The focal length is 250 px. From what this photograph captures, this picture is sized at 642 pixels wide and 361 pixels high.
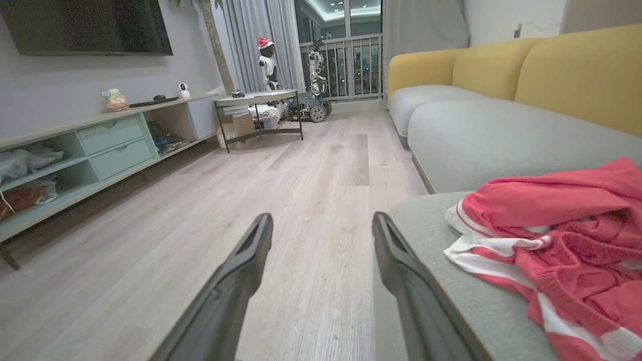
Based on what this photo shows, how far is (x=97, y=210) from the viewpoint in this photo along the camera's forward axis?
1.521 meters

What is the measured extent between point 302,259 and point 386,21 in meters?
3.415

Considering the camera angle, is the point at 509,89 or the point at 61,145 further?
the point at 509,89

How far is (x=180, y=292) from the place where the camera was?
82.3 centimetres

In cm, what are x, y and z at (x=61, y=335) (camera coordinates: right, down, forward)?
(-77.4, 45.9, 71.5)

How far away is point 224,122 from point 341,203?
1.609m

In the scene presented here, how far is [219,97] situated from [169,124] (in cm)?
54.9

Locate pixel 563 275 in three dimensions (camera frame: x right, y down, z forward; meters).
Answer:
(0.223, 0.086, 0.225)

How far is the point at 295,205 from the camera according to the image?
1.272 m

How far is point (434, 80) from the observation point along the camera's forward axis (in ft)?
8.457

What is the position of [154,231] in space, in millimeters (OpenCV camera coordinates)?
(-797, 243, 1201)

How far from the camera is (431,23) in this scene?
3019 mm

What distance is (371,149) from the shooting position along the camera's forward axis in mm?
1979

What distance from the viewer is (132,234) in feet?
3.934

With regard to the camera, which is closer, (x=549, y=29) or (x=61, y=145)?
(x=61, y=145)

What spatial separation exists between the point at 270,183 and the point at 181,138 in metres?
1.179

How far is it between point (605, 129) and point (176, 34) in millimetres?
3135

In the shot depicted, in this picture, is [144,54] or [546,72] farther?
[144,54]

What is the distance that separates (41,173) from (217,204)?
851 mm

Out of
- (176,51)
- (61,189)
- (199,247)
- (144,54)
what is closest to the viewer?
(199,247)

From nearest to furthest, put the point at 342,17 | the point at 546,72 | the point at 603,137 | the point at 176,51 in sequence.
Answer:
1. the point at 603,137
2. the point at 546,72
3. the point at 176,51
4. the point at 342,17

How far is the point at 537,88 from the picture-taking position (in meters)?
1.269

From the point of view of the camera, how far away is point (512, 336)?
241 mm
